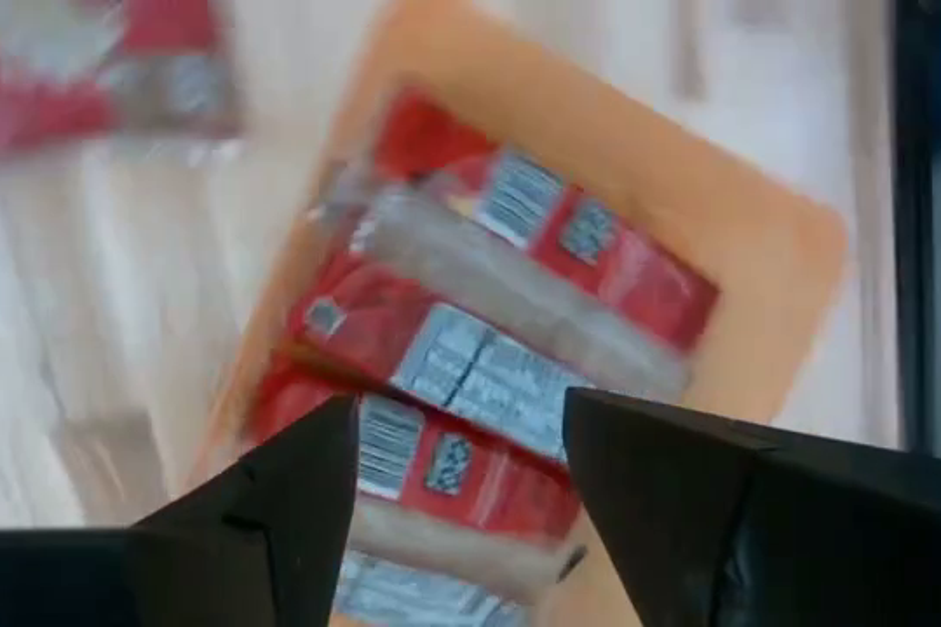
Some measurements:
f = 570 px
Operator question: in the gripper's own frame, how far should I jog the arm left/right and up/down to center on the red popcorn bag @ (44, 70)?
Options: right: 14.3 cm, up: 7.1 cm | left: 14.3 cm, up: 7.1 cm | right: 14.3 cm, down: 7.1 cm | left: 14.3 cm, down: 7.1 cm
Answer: left: 14.3 cm, up: 7.1 cm
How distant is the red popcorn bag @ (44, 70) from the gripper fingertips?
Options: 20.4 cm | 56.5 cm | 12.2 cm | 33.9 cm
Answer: 20.4 cm
